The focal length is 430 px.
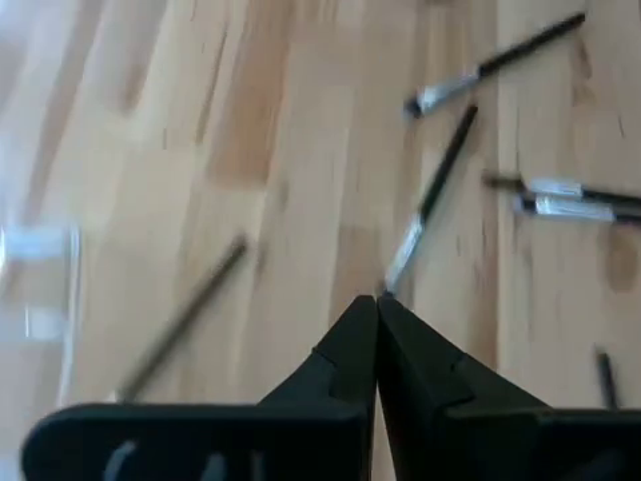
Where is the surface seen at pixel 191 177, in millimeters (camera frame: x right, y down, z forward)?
(-75, -37, 257)

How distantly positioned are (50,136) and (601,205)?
1.073ft

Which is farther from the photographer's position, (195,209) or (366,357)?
(195,209)

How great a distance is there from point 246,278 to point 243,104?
109mm

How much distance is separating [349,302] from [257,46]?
176 millimetres

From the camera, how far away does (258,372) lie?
221 millimetres

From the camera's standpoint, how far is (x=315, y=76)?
27.1 centimetres

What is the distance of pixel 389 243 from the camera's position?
235 mm

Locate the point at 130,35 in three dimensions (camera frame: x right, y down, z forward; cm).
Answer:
(-12.6, -13.6, 29.2)

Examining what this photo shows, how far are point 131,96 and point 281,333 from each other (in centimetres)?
17.7

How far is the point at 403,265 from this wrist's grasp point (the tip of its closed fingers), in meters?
0.126

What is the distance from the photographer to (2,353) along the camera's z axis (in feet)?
0.771

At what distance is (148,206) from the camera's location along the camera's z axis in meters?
0.254

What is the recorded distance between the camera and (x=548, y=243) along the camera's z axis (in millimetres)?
228

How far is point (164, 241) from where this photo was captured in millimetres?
247

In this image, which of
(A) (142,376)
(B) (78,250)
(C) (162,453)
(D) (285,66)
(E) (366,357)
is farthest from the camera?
(D) (285,66)

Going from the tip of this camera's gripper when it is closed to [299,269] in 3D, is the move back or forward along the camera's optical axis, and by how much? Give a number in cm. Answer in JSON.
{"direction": "forward", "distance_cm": 12.7}

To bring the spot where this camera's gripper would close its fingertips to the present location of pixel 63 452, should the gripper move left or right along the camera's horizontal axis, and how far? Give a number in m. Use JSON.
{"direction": "left", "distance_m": 0.037}

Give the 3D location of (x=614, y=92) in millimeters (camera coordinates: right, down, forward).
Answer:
(178, -89, 251)

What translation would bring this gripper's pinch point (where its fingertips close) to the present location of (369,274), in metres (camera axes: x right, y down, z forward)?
(0.011, -0.002, 0.123)

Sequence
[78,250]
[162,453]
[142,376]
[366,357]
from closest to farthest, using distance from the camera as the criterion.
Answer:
[162,453] < [366,357] < [142,376] < [78,250]

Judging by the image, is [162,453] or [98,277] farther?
[98,277]

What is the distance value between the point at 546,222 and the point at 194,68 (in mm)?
233

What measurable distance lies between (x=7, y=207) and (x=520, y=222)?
29.5cm

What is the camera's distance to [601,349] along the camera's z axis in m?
0.210

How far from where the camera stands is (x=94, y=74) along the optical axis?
285 mm

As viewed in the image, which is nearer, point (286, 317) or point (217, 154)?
point (286, 317)
